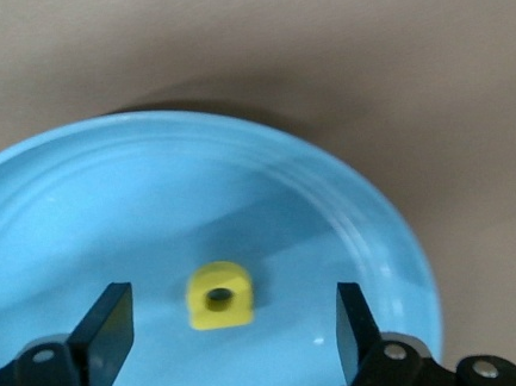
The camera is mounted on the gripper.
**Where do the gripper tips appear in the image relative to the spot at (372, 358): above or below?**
above

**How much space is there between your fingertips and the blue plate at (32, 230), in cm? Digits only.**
7.7

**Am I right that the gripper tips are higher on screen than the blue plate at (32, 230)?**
no

